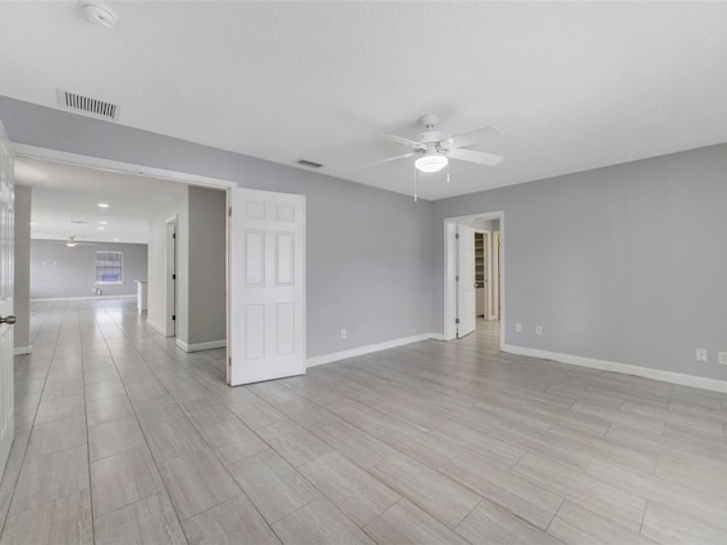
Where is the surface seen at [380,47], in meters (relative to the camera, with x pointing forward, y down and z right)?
(1.85, -1.29, 0.11)

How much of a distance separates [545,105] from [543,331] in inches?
122

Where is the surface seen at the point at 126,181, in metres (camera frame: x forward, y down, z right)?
(4.86, -1.32, -3.40)

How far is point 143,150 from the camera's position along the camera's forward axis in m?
3.02

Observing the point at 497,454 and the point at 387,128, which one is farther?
the point at 387,128

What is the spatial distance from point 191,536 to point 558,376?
369 cm

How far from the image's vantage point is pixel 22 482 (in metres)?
1.98

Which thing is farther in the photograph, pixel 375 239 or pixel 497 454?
pixel 375 239

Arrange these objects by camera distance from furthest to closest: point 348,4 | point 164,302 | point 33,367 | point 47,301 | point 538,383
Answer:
point 47,301, point 164,302, point 33,367, point 538,383, point 348,4

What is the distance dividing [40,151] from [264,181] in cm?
180

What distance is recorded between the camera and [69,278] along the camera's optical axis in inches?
546

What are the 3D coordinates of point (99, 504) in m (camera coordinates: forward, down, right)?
(1.79, 1.22, -1.38)

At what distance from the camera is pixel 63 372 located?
162 inches

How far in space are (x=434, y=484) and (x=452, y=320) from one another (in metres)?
3.96

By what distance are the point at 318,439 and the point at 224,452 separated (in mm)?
628

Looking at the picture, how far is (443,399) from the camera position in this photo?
3.06 metres

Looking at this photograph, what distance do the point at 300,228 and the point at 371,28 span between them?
2.44 meters

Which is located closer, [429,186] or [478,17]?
[478,17]

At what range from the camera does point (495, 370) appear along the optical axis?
391 cm

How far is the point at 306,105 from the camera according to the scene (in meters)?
2.55

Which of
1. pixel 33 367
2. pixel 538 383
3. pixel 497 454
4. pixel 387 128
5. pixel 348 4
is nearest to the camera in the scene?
pixel 348 4

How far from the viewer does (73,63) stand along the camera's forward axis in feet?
6.91

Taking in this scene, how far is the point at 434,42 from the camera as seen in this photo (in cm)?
180
